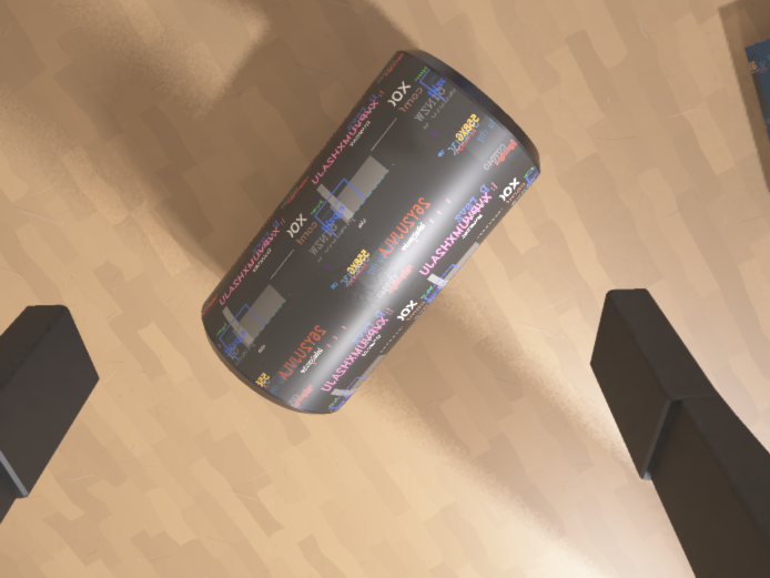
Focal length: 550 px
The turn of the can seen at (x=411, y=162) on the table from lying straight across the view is 51 degrees.
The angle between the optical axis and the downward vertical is 13 degrees.
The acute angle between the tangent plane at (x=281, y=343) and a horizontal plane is 5 degrees.
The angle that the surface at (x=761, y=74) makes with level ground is 90 degrees.
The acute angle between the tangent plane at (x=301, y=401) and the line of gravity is 62 degrees.
